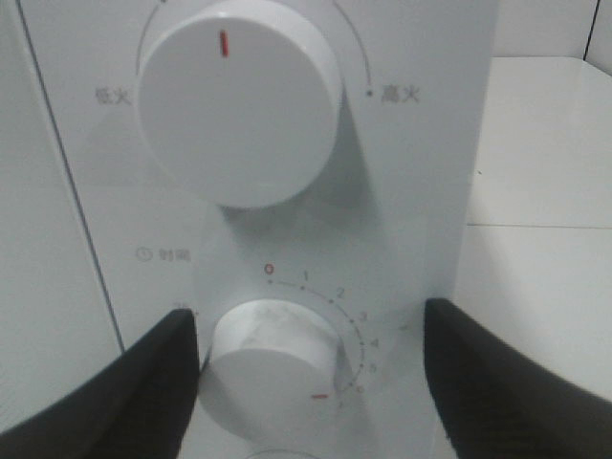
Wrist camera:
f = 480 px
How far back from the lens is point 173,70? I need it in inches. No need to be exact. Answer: roughly 3 inches
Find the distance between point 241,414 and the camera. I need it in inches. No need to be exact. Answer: roughly 5 inches
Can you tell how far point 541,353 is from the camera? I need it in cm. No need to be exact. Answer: roughly 28 centimeters
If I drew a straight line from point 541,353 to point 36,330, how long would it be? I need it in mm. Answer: roughly 265 millimeters
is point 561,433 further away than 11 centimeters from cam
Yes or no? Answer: no
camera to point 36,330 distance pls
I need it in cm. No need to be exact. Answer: roughly 14 centimeters
